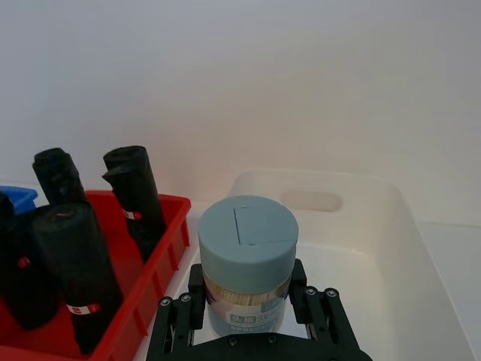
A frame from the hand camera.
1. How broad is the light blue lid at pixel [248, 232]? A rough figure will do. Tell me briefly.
Just about 0.04 meters.
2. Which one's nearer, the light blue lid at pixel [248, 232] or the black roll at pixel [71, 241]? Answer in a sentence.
It's the light blue lid.
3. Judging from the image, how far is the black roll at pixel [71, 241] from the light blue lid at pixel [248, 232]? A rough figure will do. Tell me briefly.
~0.17 meters
